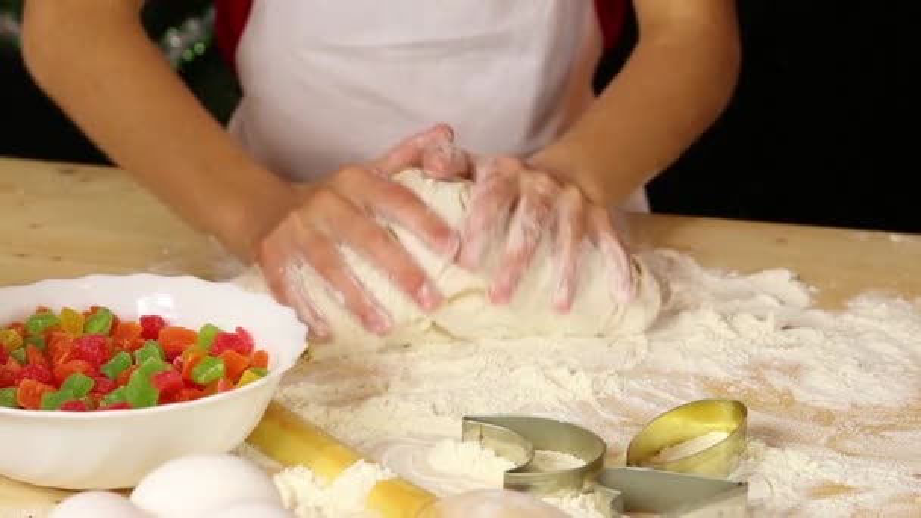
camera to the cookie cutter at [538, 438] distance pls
~1167 millimetres
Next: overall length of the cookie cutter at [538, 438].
~75 millimetres
